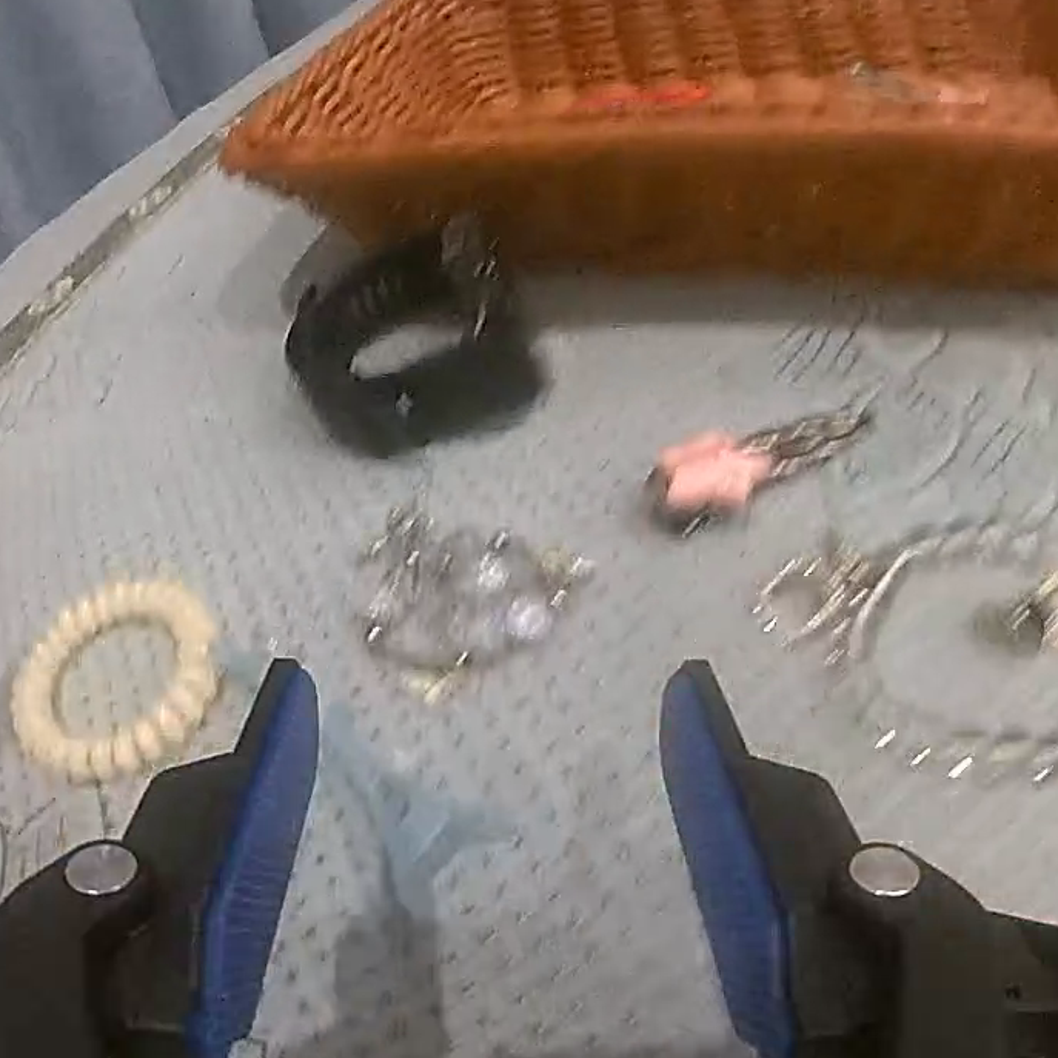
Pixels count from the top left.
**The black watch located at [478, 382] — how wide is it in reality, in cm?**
approx. 5.8 centimeters

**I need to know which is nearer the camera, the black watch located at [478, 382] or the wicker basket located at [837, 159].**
the wicker basket

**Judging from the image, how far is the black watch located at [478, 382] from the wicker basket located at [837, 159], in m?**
approx. 0.097 meters

